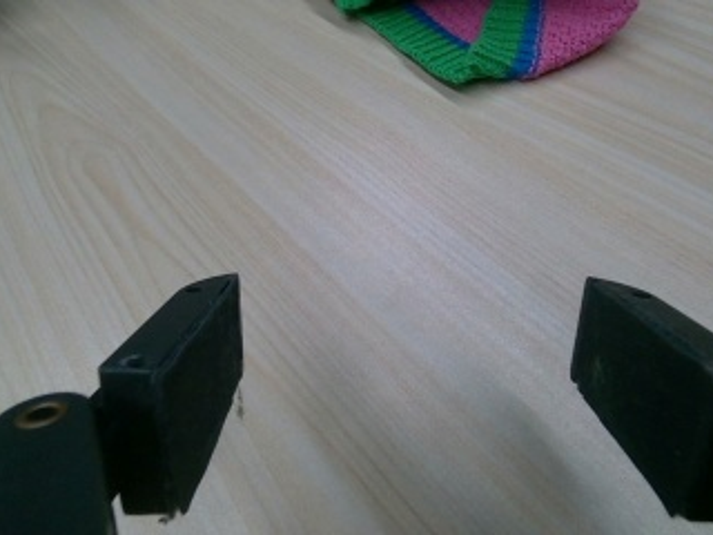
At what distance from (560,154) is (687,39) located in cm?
8.0

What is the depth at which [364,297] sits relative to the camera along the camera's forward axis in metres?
0.147

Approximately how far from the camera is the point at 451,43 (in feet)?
0.648

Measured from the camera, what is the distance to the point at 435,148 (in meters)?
0.175

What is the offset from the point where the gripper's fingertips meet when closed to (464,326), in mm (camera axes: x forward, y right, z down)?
(24, 21, 10)

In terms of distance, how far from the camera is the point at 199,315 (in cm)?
7.9

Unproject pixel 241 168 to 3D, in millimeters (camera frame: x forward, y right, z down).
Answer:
(185, -44, -38)

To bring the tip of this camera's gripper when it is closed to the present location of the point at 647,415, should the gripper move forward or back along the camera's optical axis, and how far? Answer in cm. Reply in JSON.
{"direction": "back", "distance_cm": 3.7}

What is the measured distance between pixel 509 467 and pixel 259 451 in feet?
0.207

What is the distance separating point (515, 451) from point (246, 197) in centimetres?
12.1

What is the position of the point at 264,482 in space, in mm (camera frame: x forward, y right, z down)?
(122, -23, 54)

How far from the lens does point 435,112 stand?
0.607 feet

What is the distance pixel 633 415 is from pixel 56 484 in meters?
0.081

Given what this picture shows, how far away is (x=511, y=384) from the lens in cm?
12.6

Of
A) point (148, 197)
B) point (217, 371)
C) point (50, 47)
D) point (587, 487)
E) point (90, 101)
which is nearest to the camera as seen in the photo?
point (217, 371)

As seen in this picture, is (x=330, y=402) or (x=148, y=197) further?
(x=148, y=197)

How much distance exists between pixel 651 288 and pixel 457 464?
74 mm

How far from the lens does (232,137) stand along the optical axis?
0.195 meters

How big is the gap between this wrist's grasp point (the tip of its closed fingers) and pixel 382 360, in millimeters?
30

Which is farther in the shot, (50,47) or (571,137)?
(50,47)

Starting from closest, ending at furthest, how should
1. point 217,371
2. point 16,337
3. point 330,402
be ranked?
point 217,371 < point 330,402 < point 16,337

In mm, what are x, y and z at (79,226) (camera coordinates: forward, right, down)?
(181, -104, -15)

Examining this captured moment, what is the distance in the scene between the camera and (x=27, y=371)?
0.494 ft

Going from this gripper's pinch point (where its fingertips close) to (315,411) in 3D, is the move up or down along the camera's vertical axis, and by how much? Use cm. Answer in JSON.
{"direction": "down", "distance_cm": 3.2}

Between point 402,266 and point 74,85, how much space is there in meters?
0.192

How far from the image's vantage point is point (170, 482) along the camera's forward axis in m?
0.067
